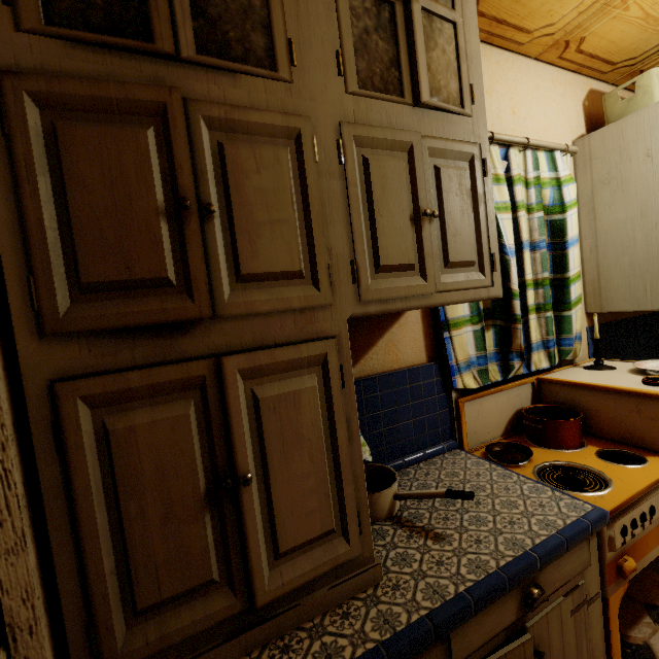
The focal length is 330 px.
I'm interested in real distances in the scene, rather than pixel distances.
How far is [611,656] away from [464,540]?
0.82m

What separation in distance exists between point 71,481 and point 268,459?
1.23ft

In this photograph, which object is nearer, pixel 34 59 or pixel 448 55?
pixel 34 59

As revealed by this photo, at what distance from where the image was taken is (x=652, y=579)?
1701mm

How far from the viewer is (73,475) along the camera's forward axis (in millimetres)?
625

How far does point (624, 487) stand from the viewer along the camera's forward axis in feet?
4.10

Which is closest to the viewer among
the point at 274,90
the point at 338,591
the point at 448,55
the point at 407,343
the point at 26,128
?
the point at 26,128

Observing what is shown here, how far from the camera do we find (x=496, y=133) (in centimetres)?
168

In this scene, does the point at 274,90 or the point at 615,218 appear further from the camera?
the point at 615,218

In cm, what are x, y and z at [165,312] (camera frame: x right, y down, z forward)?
(-33, -3, 67)

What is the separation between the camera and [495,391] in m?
1.75

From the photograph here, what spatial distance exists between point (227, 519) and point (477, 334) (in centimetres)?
143

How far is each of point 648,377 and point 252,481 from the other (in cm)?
190

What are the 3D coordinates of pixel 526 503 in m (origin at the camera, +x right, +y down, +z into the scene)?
(0.70, 0.61, 1.17)

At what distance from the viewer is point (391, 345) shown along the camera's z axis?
1.55 meters

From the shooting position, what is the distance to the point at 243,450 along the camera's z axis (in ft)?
2.44

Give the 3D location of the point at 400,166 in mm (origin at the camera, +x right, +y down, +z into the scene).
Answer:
(201, -465, 939)

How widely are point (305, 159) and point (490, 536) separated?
1.23 metres

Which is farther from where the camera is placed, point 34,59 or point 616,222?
point 616,222

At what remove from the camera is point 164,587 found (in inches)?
27.0

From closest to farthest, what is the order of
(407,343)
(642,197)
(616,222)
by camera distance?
(407,343)
(642,197)
(616,222)

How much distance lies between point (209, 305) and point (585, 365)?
230cm

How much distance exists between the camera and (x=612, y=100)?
203 centimetres
